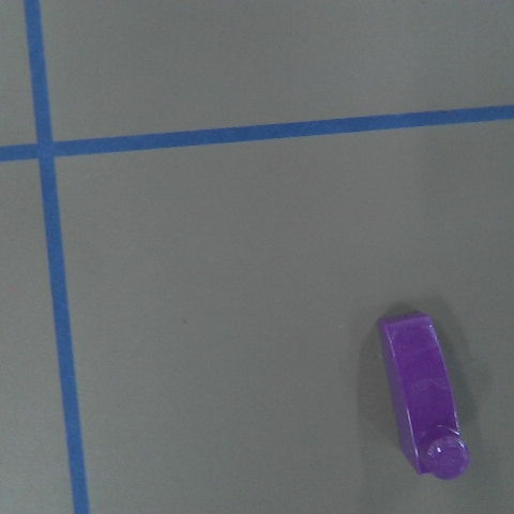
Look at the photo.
The longest visible dimension of the purple block at pixel column 433, row 444 is 0.100 meters.
The range from the camera to the purple block at pixel column 433, row 444 is 0.305 meters.
The true width of the purple block at pixel column 433, row 444 is 0.040 meters.
